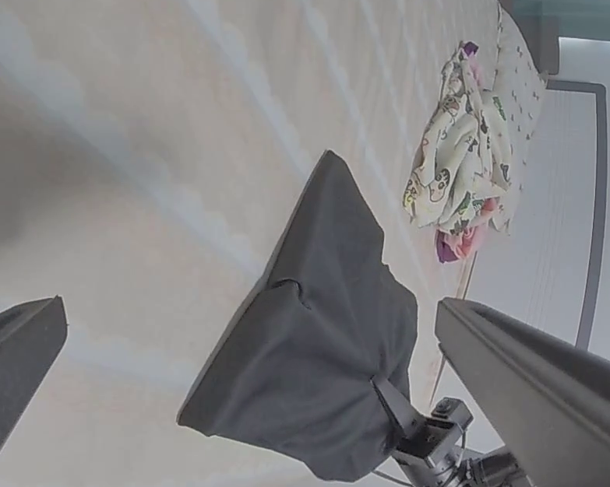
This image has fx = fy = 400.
### closer one? the point at (x=575, y=36) / the point at (x=513, y=72)
Answer in JSON.
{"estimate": "point at (x=513, y=72)"}

### Which object lies further away from the lens, the point at (x=287, y=78) or the point at (x=301, y=416)? Answer in JSON.
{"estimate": "point at (x=301, y=416)"}

### What's farther from the viewpoint: the point at (x=116, y=6) or the point at (x=585, y=190)? Answer in JSON.
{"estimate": "point at (x=585, y=190)"}

### In this picture, how far from the camera is the point at (x=277, y=366) (cm)? Answer in JSON.
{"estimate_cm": 28.0}

